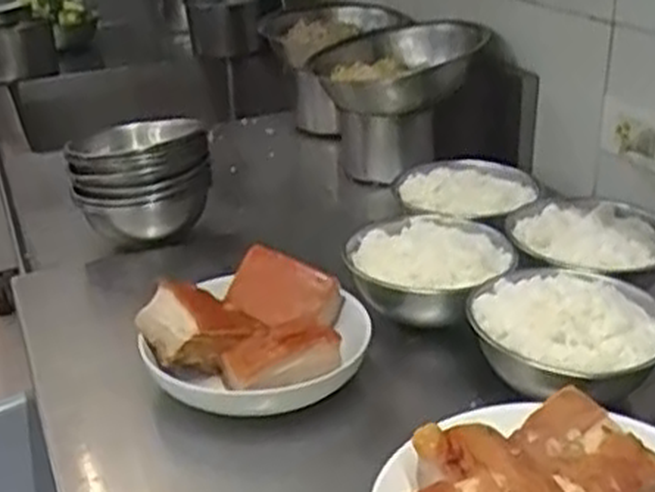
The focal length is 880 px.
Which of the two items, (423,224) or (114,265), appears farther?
(114,265)

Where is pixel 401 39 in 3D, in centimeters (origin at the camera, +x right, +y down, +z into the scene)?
(10.7, -30.1, 128.6)

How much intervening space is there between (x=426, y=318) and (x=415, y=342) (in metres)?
0.027

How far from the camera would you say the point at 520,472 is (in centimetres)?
58.4

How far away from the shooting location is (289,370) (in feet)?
2.421

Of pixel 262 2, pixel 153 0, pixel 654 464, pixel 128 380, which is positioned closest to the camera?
pixel 654 464

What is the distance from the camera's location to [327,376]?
2.437ft

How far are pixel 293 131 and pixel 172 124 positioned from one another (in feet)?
1.427

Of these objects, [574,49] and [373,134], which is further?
[373,134]

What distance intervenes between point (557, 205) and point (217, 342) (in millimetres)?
410

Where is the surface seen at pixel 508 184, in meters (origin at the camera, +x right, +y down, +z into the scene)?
(0.207, -0.070, 1.009)

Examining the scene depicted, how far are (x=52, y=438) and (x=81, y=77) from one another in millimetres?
1127

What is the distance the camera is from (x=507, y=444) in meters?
0.615

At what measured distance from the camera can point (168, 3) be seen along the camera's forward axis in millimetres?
2357

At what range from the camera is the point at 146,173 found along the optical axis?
102.7 cm

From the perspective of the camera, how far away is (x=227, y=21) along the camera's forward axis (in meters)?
1.922

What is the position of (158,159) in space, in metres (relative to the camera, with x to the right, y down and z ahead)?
(-0.197, -0.100, 1.023)

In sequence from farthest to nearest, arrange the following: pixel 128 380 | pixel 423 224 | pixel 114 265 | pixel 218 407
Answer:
pixel 114 265, pixel 423 224, pixel 128 380, pixel 218 407

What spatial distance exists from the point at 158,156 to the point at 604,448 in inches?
24.21

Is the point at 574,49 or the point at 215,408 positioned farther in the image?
the point at 574,49

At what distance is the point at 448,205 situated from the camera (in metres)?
0.971

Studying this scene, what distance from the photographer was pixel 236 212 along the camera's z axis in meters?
1.170

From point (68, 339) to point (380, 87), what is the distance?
0.525 meters
